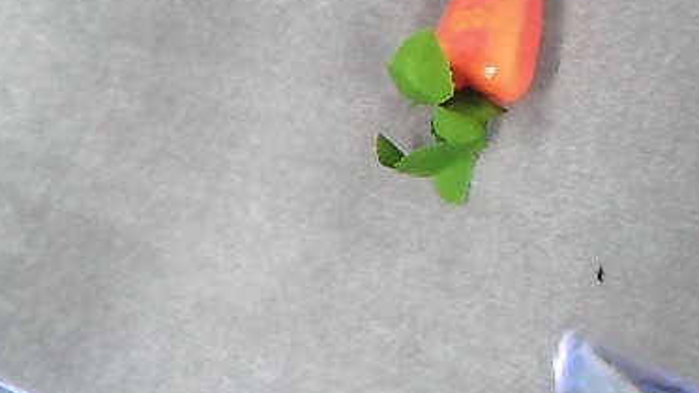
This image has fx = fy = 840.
The camera's distance to the carrot at (491, 23) comes out to 13.0 inches.
The left-right offset of the carrot at (491, 23) with respect to the end effector is 3.4 inches right.
In image space, the end effector points at the carrot at (491, 23) after moving up.
